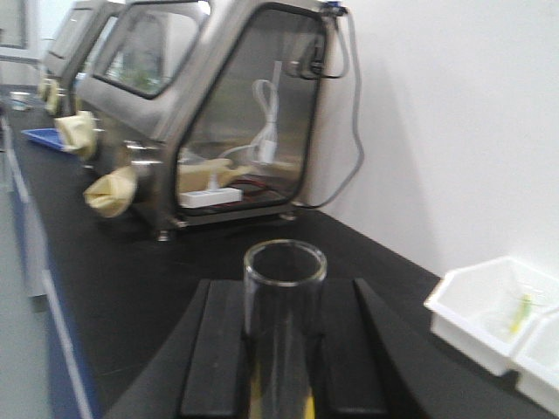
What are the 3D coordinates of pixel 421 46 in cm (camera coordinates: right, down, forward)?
(33.1, -35.3, 102.1)

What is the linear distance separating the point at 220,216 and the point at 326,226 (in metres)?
0.329

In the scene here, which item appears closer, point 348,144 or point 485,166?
point 485,166

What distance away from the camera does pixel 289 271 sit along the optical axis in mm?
105

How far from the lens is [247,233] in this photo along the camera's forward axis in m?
1.116

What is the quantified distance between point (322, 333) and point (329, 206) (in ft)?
4.078

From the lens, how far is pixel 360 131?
1.205 metres

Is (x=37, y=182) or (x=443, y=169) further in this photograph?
(x=37, y=182)

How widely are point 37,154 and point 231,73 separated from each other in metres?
0.938

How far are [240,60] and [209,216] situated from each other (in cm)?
37.8

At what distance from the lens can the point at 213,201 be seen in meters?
1.118

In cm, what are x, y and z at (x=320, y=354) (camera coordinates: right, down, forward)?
(0.9, 3.4, 9.3)

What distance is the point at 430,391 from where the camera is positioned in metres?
0.070

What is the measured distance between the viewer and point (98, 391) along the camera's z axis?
0.562 metres

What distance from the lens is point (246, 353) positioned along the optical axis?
93mm

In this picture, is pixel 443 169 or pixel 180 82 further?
pixel 443 169

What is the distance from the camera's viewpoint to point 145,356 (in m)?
0.628

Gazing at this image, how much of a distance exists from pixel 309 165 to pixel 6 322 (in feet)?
4.522

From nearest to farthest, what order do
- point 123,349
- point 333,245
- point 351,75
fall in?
1. point 123,349
2. point 333,245
3. point 351,75

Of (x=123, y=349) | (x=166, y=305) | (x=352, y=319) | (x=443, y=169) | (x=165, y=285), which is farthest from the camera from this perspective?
(x=443, y=169)

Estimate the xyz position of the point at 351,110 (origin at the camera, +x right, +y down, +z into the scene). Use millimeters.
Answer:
(202, -245, 1225)

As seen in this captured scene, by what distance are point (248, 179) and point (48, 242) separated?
19.57 inches

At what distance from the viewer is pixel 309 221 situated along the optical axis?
1.264 meters
